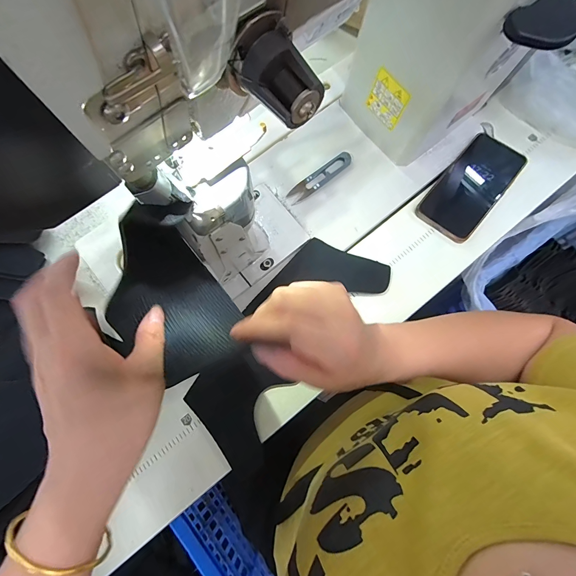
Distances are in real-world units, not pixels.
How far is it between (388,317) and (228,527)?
19.89 inches

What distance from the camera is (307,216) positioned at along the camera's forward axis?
0.43 metres

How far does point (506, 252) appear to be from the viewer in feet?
1.88

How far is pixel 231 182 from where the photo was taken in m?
0.25

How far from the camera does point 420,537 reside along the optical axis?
0.610ft

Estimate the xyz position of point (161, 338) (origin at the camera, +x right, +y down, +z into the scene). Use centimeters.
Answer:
(-9.3, 3.7, 23.8)

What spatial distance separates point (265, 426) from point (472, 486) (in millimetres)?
223

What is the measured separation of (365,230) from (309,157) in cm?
12.8

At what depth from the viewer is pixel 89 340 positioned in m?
0.20

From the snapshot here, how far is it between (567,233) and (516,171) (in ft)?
1.55

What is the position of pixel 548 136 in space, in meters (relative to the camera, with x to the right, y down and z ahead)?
(0.360, -0.209, 0.447)

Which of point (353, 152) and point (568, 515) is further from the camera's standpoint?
point (353, 152)

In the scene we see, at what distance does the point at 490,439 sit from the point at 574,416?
0.170 feet

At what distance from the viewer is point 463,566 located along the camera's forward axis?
17.1 cm

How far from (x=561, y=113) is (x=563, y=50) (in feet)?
0.45

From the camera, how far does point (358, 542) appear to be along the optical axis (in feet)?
0.63

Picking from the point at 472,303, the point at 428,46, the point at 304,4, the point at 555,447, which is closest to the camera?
the point at 304,4

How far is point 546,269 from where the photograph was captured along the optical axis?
75.3 centimetres

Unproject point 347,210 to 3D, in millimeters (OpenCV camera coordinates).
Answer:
(79, -104, 432)

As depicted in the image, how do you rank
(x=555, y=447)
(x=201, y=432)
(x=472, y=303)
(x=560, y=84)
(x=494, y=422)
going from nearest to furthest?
(x=555, y=447) → (x=494, y=422) → (x=201, y=432) → (x=560, y=84) → (x=472, y=303)

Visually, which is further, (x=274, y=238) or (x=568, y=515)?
(x=274, y=238)

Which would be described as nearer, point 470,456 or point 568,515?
point 568,515

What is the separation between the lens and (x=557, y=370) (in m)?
0.27
